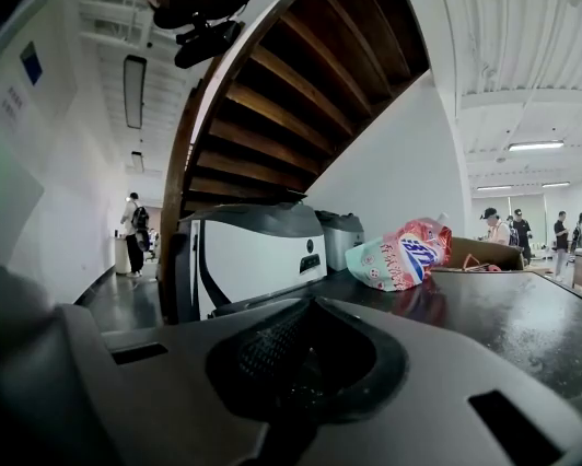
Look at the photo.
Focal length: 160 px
Find a white appliance. Give the pixel, then the depth in millimetres. If something is missing from the image, reply 'n/a'. Answer: [248, 258], 512 mm
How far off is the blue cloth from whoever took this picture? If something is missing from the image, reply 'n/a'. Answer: n/a
Determine whether pixel [396, 146] or the colourful detergent bag is closer to the camera. If something is missing from the image, reply 'n/a'. Answer: the colourful detergent bag
